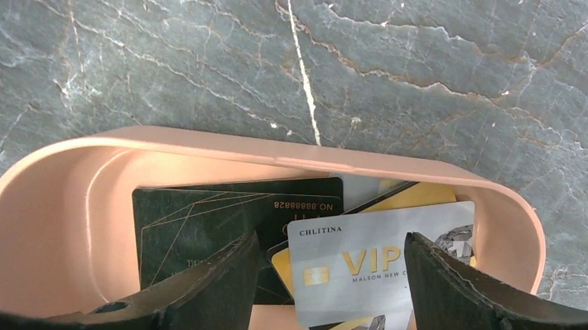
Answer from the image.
Input: teleop check: sideways distance from claw to the pale silver credit card at 345,248?
Output: 6 millimeters to the right
Input: How far is the pale silver credit card at 345,248 from me, looking through this camera?
Output: 159 millimeters
